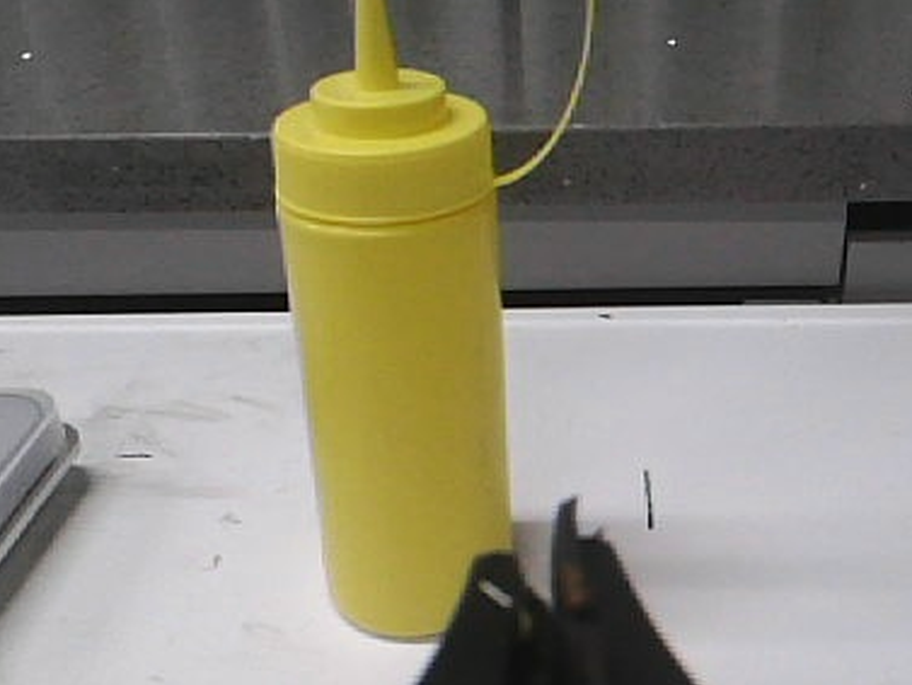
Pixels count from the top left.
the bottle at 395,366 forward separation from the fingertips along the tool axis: 8 inches
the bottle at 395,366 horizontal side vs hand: left
